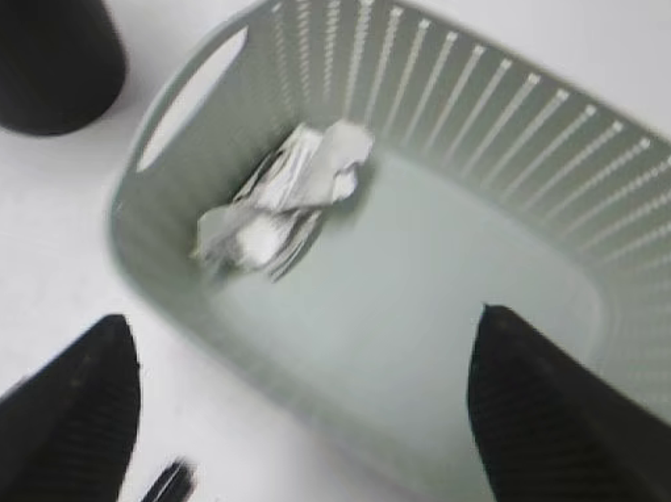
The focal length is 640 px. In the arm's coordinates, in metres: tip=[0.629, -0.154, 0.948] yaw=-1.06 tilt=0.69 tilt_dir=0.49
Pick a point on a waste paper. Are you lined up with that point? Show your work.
Waste paper: at (279, 200)
Spot straight below the gripper: (297, 384)
Error right in the picture ≈ -0.007 m
Error up in the picture ≈ 0.075 m
Picture right, in the arm's axes = (cos(yaw), sin(yaw)) = (cos(-1.06), sin(-1.06)) = (0.489, -0.872)
Picture up, in the arm's axes = (-sin(yaw), cos(yaw)) = (0.872, 0.489)
Move = error right * picture right + error up * picture up = -0.007 * (0.489, -0.872) + 0.075 * (0.872, 0.489) = (0.062, 0.043) m
Target = tip + move = (0.629, -0.154) + (0.062, 0.043) = (0.691, -0.111) m
Distance to move = sqrt(0.062^2 + 0.043^2) = 0.075 m
Lined up (within 0.02 m)? 0.075 >= 0.02, so no
